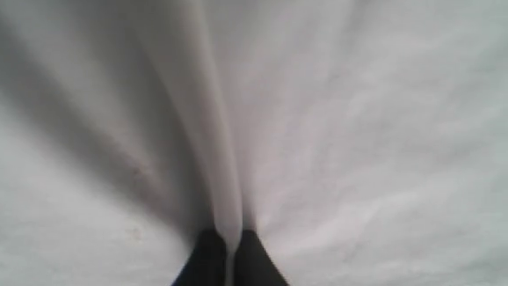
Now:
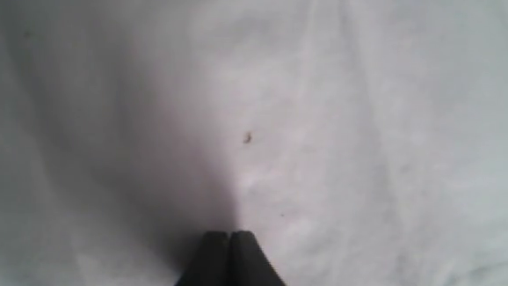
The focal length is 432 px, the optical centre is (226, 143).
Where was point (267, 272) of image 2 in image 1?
on the gripper
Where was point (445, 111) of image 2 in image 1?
out of view
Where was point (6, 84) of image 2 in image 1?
out of view
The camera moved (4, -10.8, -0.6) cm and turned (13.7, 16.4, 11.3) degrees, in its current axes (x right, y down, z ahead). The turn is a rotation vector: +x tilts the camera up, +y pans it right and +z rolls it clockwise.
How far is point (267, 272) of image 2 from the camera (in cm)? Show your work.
In image 1: it moves with the camera, so can't triangulate
Depth by eye ≈ 9.3 cm
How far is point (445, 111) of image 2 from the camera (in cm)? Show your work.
In image 1: out of view, so can't triangulate
Depth by eye ≈ 16.5 cm
